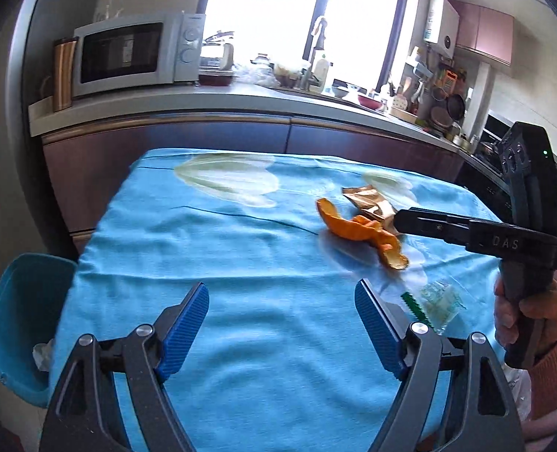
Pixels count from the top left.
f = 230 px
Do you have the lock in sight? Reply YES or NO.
NO.
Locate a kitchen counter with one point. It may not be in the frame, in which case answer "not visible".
(213, 102)
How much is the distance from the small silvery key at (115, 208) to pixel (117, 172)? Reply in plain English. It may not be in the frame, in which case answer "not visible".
not visible
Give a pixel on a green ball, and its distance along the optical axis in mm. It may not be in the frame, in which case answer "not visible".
not visible
